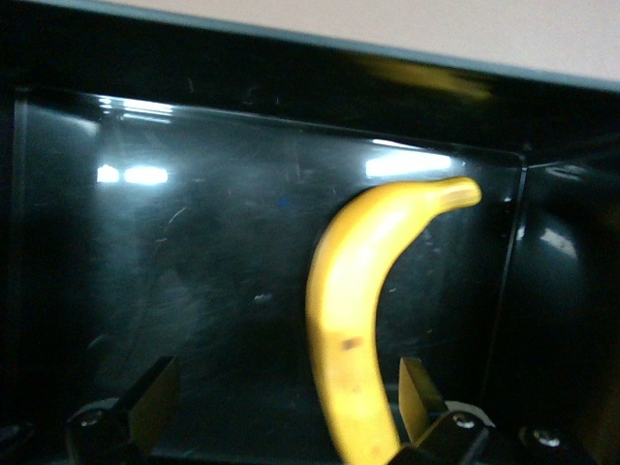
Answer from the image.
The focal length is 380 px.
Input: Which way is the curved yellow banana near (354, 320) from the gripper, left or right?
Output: For the curved yellow banana near (354, 320), it's right.
